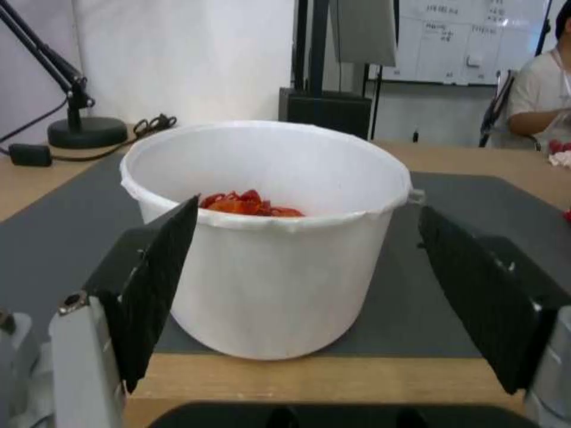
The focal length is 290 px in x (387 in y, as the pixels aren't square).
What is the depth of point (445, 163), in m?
0.657
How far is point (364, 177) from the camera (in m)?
0.303
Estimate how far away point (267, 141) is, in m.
0.352
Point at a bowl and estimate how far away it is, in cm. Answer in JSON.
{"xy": [268, 262], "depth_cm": 17.1}
